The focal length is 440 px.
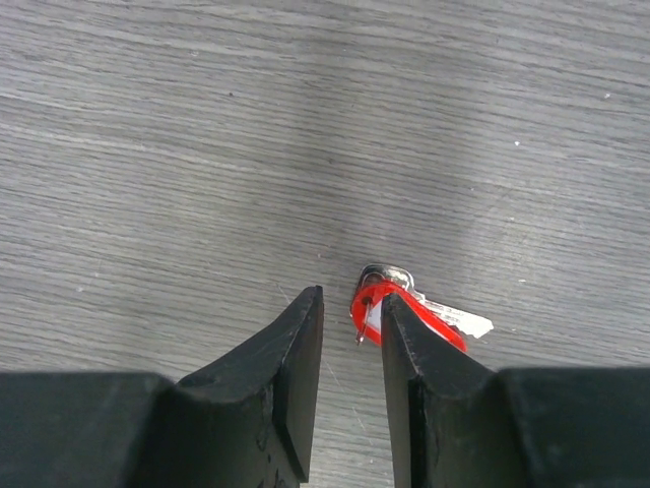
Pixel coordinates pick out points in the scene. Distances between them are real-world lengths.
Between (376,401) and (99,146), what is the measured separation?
138 millimetres

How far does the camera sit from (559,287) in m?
0.15

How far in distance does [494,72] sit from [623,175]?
5.7 cm

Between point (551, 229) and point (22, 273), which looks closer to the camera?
point (551, 229)

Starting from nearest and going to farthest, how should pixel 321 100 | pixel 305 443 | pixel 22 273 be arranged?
pixel 305 443 < pixel 321 100 < pixel 22 273

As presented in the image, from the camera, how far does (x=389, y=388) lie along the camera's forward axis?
0.11 metres

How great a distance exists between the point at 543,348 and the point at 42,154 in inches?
7.70

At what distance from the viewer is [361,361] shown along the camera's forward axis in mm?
167

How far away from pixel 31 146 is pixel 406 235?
0.446 ft

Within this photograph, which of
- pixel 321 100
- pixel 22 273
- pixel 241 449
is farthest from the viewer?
pixel 22 273

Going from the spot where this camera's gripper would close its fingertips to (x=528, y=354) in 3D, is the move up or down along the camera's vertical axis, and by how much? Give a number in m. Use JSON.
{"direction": "down", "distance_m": 0.022}

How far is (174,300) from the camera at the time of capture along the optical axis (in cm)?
17.0

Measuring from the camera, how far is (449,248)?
0.15 metres

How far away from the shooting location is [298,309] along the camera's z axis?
12.4 centimetres

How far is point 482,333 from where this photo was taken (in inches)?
6.29

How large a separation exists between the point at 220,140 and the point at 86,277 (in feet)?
0.24

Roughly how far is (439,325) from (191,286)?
93 millimetres

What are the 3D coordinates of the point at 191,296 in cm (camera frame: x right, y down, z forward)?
(-4.9, 2.0, 16.8)

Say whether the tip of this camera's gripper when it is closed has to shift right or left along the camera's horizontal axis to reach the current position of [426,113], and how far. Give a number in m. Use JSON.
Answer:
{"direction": "right", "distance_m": 0.025}

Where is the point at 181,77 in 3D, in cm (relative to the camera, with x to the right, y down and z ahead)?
(-4.8, -5.6, 15.2)

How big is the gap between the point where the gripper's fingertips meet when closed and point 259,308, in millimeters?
38

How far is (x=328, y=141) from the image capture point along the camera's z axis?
5.95 inches

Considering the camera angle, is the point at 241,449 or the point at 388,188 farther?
the point at 388,188

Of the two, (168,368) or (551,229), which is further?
(168,368)

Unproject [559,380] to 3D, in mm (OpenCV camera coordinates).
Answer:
(18, 11, 33)

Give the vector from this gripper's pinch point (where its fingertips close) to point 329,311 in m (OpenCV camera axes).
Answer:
(-0.007, 0.005, 0.015)

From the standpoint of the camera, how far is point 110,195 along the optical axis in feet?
0.54
